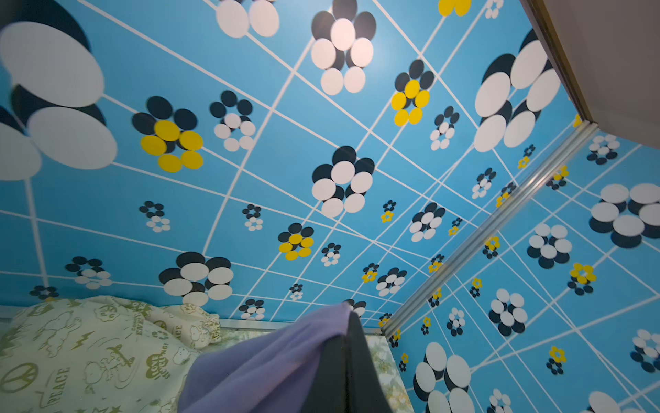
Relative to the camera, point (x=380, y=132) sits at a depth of 49.7 cm.
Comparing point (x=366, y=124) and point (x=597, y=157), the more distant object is point (x=597, y=157).
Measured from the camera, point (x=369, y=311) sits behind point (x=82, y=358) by 51.5 cm.
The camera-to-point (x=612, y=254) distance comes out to 55.7 cm.
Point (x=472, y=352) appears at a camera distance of 72.0 cm.
